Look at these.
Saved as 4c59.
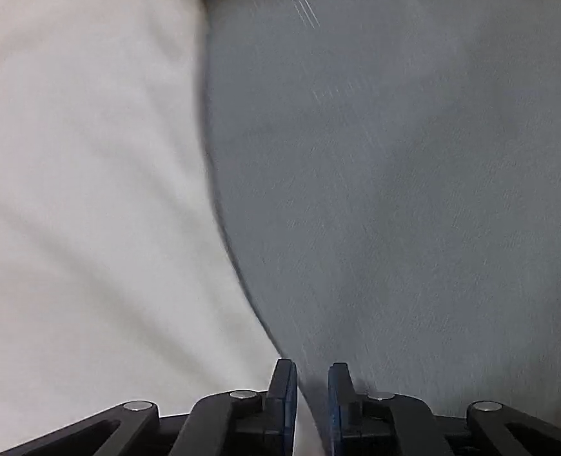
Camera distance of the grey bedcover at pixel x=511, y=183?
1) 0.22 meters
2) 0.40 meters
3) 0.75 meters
1)
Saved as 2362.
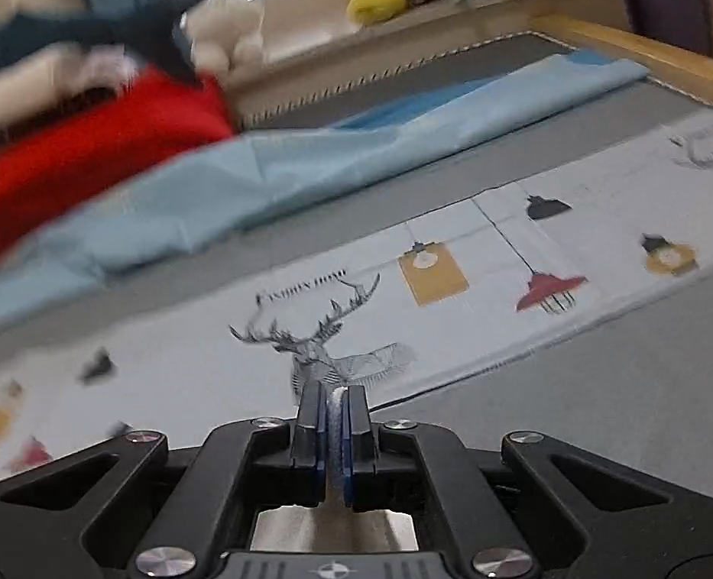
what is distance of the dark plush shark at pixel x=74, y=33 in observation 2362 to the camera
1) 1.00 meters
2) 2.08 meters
1)
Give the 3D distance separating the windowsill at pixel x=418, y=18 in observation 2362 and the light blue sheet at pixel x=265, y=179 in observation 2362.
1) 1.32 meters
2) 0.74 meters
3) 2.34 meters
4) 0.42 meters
2)
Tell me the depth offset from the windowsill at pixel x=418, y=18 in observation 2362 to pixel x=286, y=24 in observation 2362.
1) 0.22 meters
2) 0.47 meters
2)
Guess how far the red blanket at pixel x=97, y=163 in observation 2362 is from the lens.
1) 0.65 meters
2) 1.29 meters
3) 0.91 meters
3)
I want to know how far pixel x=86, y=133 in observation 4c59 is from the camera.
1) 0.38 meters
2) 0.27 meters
2)
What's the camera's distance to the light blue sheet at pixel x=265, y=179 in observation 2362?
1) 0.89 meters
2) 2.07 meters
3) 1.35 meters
1)
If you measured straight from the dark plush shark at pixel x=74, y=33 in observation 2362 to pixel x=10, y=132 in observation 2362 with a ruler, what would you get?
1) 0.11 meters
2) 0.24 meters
2)
